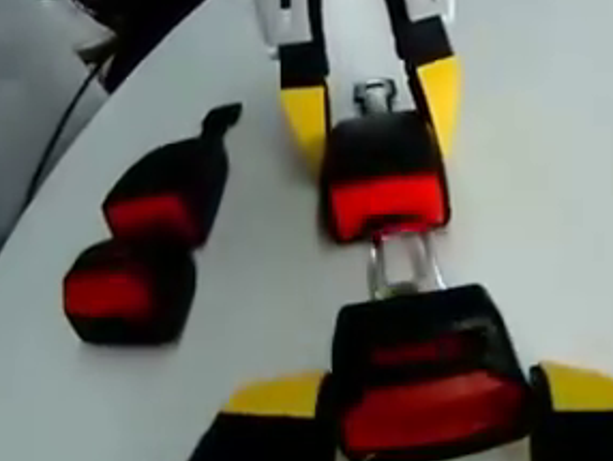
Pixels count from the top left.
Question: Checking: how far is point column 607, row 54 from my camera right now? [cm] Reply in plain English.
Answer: That's 28.9 cm.

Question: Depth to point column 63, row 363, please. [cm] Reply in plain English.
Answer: Looks like 17.2 cm.

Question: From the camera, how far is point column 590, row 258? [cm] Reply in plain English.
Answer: 14.7 cm or so.

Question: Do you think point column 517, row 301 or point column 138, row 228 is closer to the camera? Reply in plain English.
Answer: Point column 517, row 301, it seems.

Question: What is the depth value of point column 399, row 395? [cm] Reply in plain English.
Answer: The camera is 10.2 cm from point column 399, row 395.

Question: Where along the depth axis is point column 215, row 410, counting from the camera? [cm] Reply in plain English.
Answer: Maybe 14.2 cm.

